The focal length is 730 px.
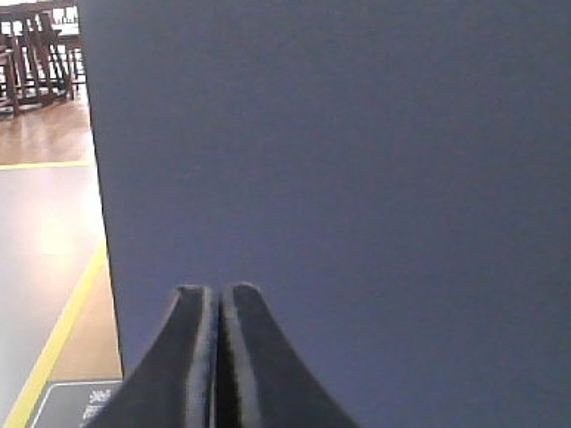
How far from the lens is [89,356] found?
1.930 m

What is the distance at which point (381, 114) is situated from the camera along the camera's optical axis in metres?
0.491

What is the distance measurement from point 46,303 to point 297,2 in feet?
6.387

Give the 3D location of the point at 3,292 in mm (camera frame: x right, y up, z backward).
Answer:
(-901, -254, -2307)

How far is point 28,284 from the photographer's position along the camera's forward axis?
2353 millimetres

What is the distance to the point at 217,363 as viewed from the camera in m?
0.101

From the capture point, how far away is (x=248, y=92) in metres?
0.482

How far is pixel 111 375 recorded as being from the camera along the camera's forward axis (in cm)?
183.6

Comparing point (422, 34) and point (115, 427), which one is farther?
point (422, 34)

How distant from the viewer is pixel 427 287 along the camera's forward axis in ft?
1.768

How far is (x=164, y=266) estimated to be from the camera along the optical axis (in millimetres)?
527

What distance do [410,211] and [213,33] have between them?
0.600ft

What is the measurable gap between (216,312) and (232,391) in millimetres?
18

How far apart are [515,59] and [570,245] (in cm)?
13.9

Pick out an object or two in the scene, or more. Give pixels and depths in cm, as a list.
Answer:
- door (381, 121): 49.3 cm

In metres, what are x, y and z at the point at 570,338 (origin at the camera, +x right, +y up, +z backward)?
(0.202, -0.088, -0.560)

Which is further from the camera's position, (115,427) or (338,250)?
(338,250)
